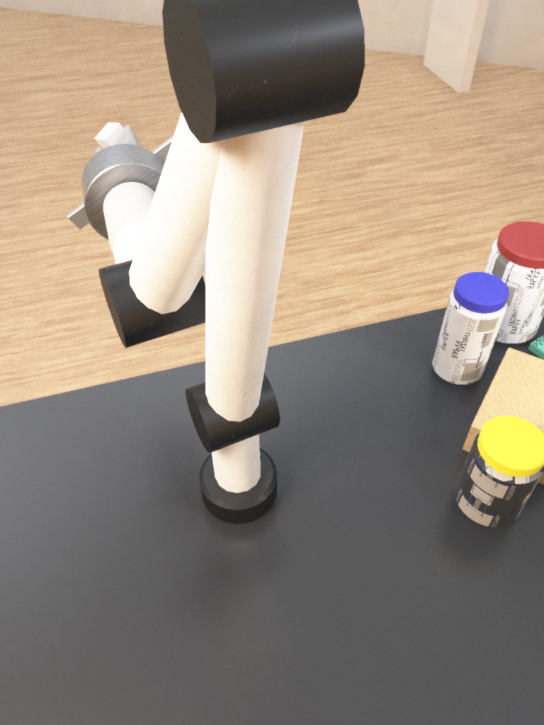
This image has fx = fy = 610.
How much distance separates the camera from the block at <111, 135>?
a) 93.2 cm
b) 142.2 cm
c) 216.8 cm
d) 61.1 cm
d) 61.1 cm
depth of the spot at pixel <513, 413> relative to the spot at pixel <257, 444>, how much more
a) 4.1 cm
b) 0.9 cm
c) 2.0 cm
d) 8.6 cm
d) 8.6 cm
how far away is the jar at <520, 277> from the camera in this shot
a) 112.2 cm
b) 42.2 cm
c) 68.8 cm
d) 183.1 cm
c) 68.8 cm
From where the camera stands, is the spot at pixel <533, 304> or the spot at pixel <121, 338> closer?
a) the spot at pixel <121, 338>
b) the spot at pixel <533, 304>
a) the spot at pixel <121, 338>
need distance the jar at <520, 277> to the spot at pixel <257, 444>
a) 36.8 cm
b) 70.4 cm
a) 36.8 cm
